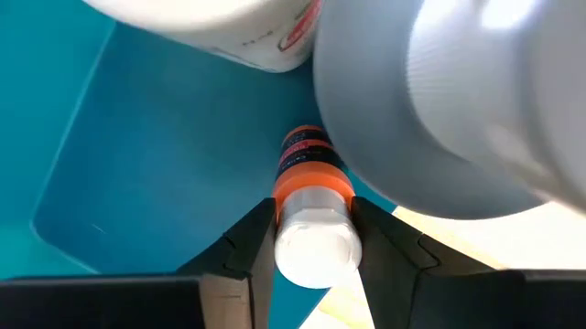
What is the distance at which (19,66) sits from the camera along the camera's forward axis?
5.86 inches

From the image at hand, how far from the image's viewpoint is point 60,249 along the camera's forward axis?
218 mm

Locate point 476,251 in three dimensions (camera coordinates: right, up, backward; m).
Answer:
(0.120, -0.059, -0.193)

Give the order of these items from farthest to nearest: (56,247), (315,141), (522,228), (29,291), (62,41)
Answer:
(56,247), (522,228), (62,41), (315,141), (29,291)

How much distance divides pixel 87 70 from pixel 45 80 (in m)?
0.024

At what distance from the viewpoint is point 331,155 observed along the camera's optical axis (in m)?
0.126

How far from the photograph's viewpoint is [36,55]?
0.501 feet

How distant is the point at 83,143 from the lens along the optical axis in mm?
196

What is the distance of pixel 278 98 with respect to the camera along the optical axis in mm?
179

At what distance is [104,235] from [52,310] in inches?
8.24

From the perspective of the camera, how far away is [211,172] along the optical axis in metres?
0.194

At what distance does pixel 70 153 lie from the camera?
0.199m

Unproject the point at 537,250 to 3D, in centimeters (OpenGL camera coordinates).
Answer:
(15.7, -5.7, -18.9)

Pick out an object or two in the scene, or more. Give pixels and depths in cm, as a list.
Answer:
- small orange bottle (307, 169): 11.1 cm

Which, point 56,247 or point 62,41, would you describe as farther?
point 56,247

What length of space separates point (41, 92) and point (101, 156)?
4.9cm

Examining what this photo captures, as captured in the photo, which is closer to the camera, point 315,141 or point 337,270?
point 337,270

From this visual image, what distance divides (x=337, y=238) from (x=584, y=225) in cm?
19.3
